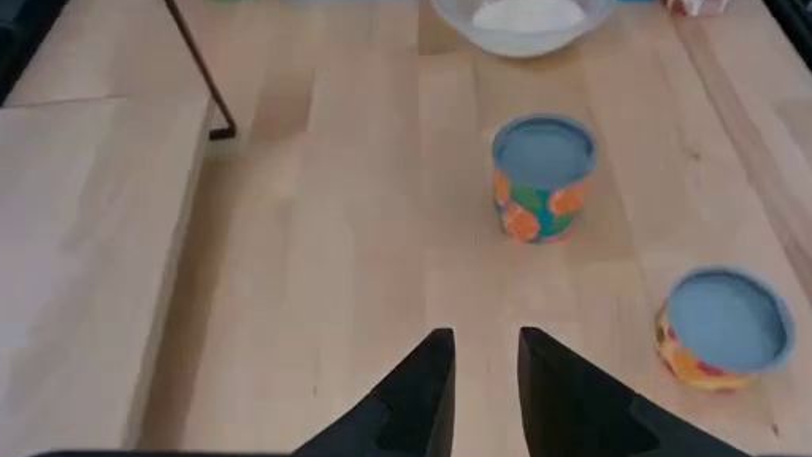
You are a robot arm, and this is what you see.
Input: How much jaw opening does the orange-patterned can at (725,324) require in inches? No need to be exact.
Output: ~3 inches
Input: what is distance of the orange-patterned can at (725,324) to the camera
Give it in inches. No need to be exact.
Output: ~11 inches
